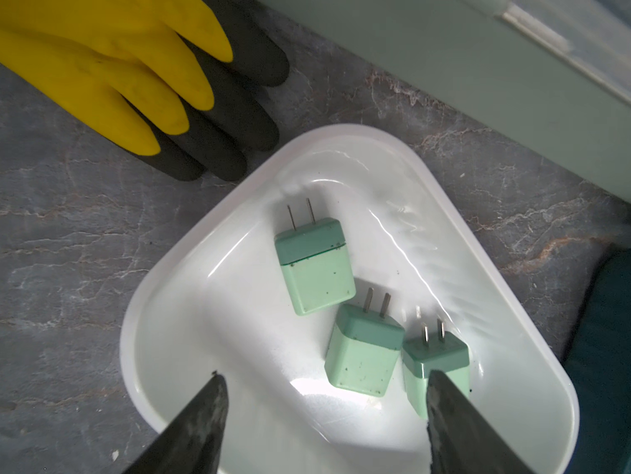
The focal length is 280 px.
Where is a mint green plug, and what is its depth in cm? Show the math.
Location: (367, 335)
Edge pixels: (332, 331), (399, 350)
Apparent size = sqrt((399 - 332)^2 + (350 - 331)^2) = 70 px
Physical size: about 4.4 cm
Depth = focal length * physical size / apparent size = 280 * 4.4 / 70 = 17.6 cm
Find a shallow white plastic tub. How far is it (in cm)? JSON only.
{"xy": [315, 440], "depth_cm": 19.8}
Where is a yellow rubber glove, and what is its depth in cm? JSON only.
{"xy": [95, 49], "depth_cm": 14.1}
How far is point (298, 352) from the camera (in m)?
0.20
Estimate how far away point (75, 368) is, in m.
0.17
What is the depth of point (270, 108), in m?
0.18
